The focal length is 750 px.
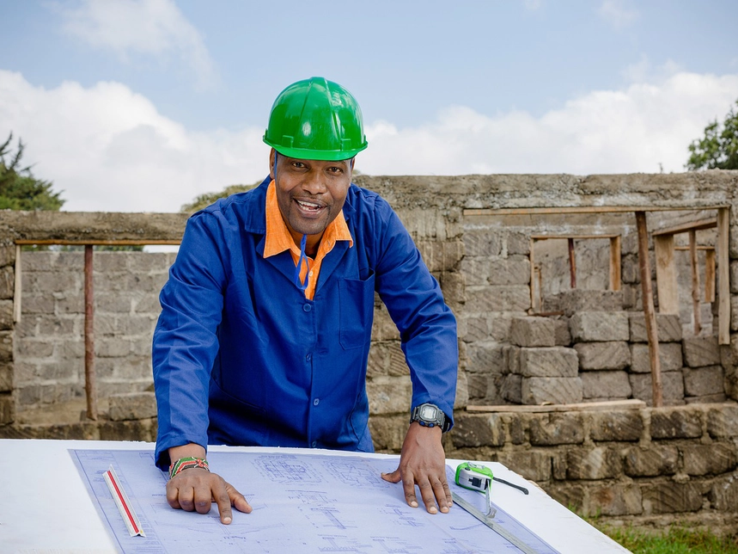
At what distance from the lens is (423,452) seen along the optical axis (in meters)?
2.11

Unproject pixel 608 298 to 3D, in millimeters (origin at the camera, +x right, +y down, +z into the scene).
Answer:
(2763, 242, 8691)

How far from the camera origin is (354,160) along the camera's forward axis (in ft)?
7.63

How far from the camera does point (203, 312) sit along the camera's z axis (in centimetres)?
212

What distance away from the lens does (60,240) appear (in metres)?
5.08

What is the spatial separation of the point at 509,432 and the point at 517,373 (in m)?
3.66

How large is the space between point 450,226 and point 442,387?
2610 millimetres

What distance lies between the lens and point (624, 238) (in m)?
9.87

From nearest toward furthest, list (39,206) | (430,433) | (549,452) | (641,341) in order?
(430,433), (549,452), (641,341), (39,206)

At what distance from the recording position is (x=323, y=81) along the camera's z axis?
220cm

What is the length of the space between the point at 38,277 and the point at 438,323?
27.8ft

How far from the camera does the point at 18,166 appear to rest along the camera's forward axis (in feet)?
92.0

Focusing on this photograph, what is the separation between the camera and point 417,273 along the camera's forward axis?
247cm

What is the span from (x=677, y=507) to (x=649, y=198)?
2.05 meters

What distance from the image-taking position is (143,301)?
9.88 m

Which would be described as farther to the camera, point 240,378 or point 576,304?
point 576,304

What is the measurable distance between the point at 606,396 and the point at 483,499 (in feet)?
22.0

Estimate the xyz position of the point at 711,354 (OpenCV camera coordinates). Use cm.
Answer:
(378, 86, 831)

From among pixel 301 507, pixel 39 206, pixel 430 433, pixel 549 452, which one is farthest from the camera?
pixel 39 206

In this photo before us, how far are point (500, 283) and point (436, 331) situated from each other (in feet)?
23.5

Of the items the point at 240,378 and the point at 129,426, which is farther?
the point at 129,426

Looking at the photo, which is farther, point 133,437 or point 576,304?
point 576,304

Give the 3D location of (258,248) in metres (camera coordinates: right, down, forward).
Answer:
(-0.33, -0.09, 2.26)
